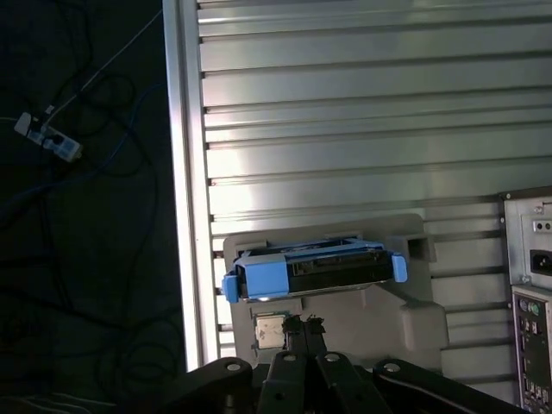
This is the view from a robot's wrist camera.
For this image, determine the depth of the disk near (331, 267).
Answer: 217 millimetres.
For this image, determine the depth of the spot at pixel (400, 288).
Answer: 366 millimetres.
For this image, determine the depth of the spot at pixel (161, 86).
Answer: 1181 millimetres.
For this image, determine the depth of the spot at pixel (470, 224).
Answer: 375 millimetres.
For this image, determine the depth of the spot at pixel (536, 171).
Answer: 377 millimetres.
